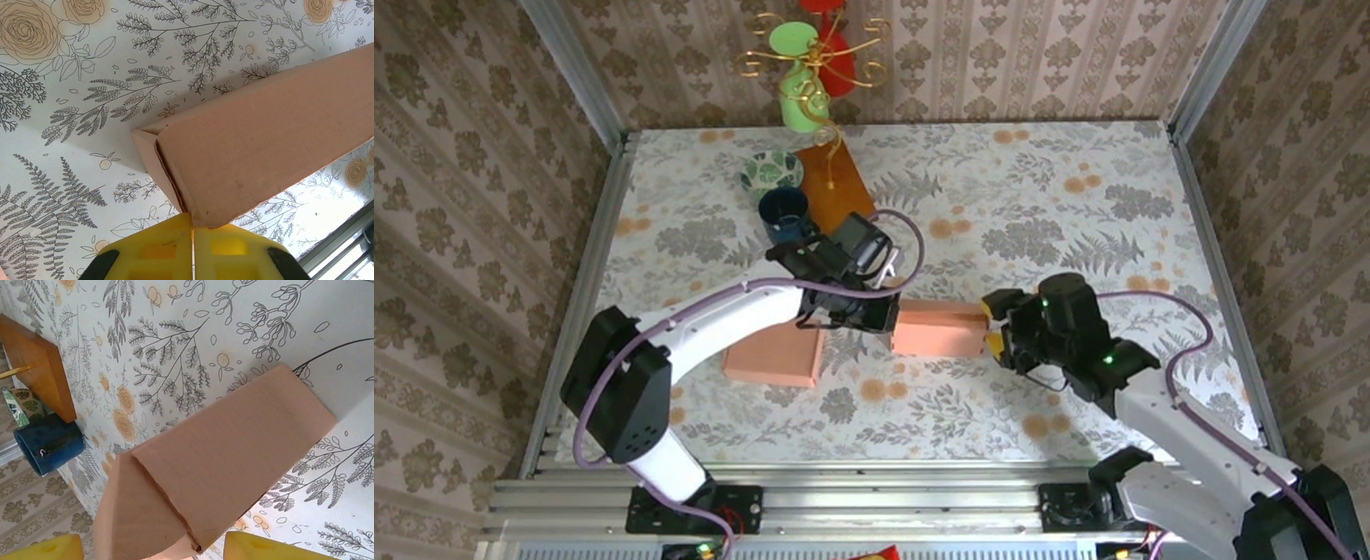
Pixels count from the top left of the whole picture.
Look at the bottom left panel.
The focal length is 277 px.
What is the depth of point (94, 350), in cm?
29.2
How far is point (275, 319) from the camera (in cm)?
13.6
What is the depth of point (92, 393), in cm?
35.0
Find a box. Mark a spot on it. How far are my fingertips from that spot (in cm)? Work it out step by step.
Where the fingertips would meet: pixel (153, 545), depth ≈ 9.3 cm
Box: pixel (226, 463), depth ≈ 10.8 cm
Ahead = object depth − fingertip depth = 10.8 − 9.3 = 1.5 cm
Right of the fingertips ≈ 2.8 cm
Down from the fingertips ≈ -2.7 cm
Distance = √(ahead² + right² + down²) = √(1.5² + 2.8² + (-2.7)²) = 4.2 cm
